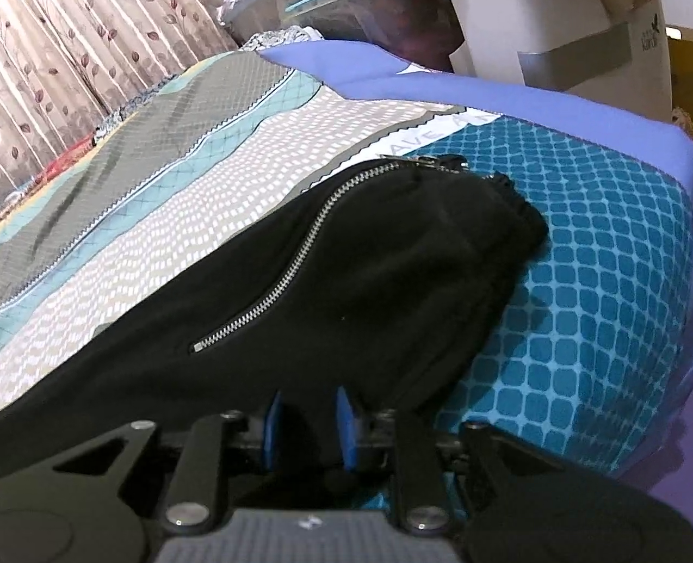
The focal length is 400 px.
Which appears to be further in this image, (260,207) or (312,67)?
(312,67)

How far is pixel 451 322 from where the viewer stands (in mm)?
144

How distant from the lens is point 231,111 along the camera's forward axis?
1.853 ft

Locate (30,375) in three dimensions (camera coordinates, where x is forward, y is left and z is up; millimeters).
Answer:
(327, 336, -96)

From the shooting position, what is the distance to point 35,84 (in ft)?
3.07

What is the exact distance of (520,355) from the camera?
5.69 inches

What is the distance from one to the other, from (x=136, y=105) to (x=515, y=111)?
868 mm

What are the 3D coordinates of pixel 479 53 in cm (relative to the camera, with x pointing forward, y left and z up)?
(41.7, -16.5, 27.7)

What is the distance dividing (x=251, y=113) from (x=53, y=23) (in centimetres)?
107.2

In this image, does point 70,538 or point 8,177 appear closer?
point 70,538

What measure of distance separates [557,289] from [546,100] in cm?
22.7

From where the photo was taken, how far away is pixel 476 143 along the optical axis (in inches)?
10.43

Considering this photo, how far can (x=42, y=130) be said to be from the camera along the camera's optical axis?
1024mm

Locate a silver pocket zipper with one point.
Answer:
(289, 276)

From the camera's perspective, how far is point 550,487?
0.06 m

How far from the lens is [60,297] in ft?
1.49

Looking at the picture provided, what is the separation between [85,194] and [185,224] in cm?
35.6

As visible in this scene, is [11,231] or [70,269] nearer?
[70,269]
